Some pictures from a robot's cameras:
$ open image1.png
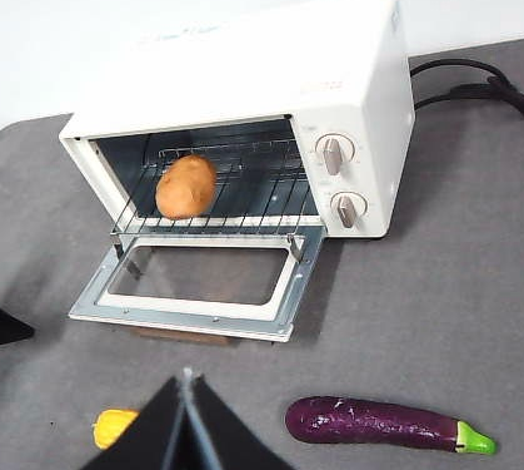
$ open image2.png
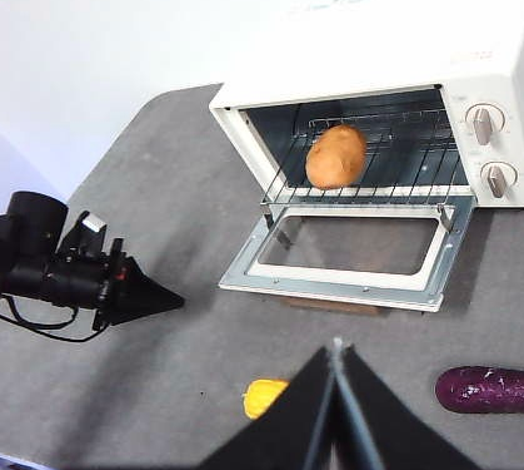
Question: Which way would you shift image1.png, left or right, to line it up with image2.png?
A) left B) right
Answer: B) right

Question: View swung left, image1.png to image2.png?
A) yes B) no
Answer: A) yes

